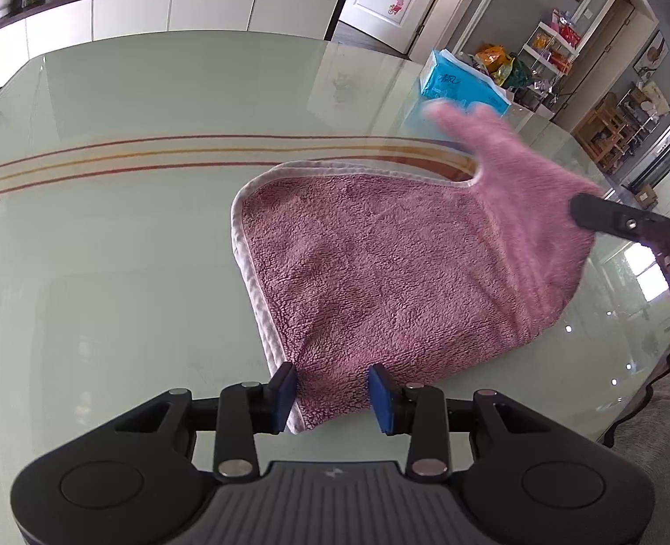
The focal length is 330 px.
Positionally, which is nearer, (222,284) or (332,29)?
(222,284)

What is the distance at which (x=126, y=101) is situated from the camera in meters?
0.25

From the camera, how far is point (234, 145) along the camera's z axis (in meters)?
0.26

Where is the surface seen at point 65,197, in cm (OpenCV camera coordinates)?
(-19.9, -6.0, 18.0)

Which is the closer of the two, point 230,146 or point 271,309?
point 271,309

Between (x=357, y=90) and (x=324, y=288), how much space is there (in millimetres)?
315

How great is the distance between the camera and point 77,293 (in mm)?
152

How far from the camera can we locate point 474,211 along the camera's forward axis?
22.2cm

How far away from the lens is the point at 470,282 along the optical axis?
197 millimetres

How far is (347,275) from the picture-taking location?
19.2 centimetres

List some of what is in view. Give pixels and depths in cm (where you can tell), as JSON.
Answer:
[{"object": "pink terry towel", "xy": [397, 271], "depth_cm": 19.7}, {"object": "glass table", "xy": [132, 253]}, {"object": "blue tissue pack", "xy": [463, 83], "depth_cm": 40.0}]

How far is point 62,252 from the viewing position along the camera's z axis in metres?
0.16

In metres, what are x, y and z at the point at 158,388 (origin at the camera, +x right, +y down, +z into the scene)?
(-0.090, 0.057, 0.143)

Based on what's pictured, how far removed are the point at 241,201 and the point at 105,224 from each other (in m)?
0.10

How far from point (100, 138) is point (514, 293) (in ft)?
1.16

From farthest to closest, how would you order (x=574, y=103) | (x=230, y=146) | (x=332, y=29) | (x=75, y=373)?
(x=574, y=103), (x=332, y=29), (x=230, y=146), (x=75, y=373)

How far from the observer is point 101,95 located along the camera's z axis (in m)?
0.25

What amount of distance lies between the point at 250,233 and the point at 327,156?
0.13m
